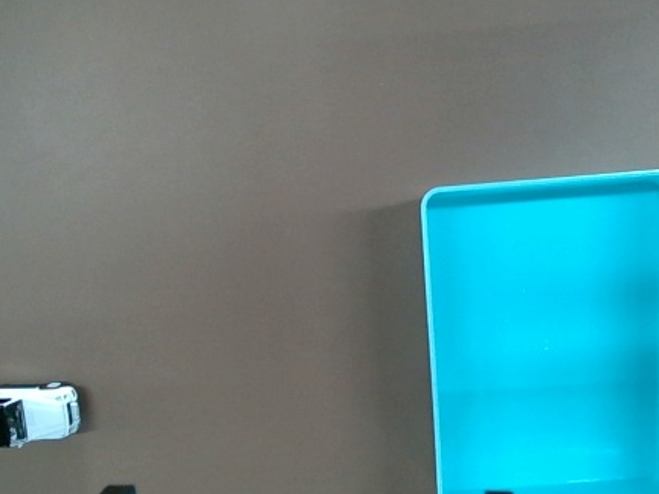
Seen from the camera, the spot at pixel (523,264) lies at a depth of 55.2 cm.
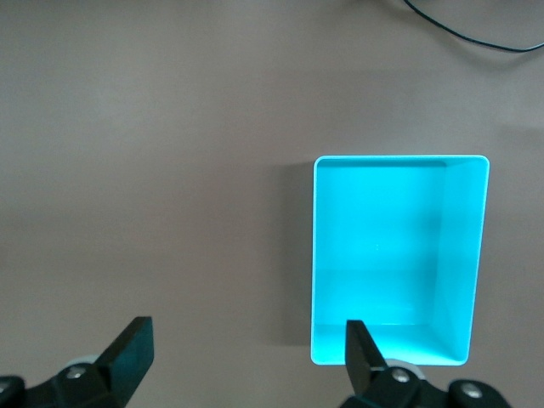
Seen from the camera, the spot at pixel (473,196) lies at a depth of 48.5 cm.
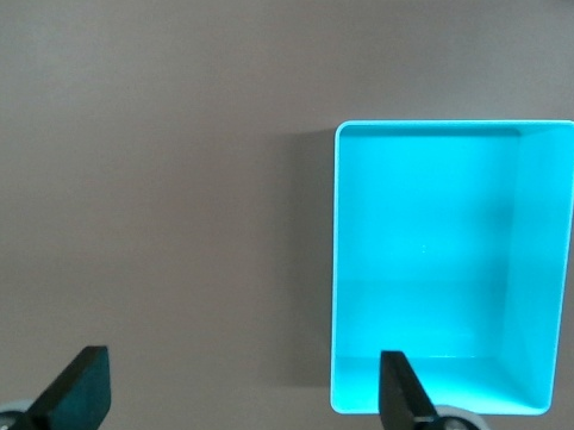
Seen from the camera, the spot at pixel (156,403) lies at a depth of 63.6 cm.
